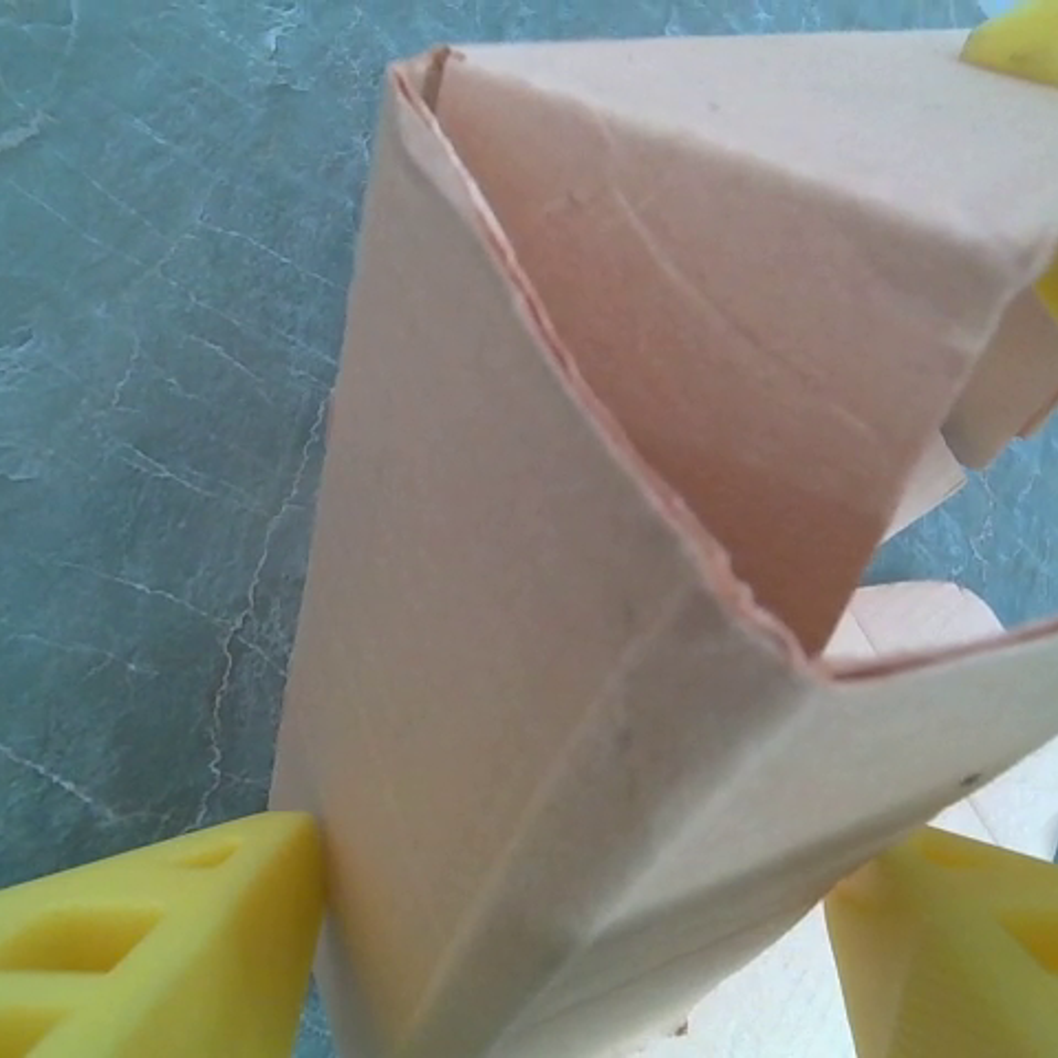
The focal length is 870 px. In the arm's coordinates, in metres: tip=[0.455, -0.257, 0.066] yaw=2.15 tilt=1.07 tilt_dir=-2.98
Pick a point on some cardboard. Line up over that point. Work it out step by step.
Cardboard: at (684, 287)
Where the gripper would land: (573, 851)
Offset right in the image: about -0.031 m, ignoring height (the point only appears right of the landing spot because of the viewpoint)
Offset up in the image: about 0.022 m
Image right, in the arm's axes = (cos(yaw), sin(yaw)) = (cos(2.15), sin(2.15)) = (-0.547, 0.837)
Image up, in the arm's axes = (-sin(yaw), cos(yaw)) = (-0.837, -0.547)
Move = offset right * image right + offset up * image up = -0.031 * (-0.547, 0.837) + 0.022 * (-0.837, -0.547) = (-0.001, -0.038) m
New position = tip + move = (0.455, -0.257) + (-0.001, -0.038) = (0.454, -0.295) m
Length of the move = sqrt((-0.001)^2 + (-0.038)^2) = 0.038 m
Already lined up (within 0.02 m)? 0.038 >= 0.02, so no
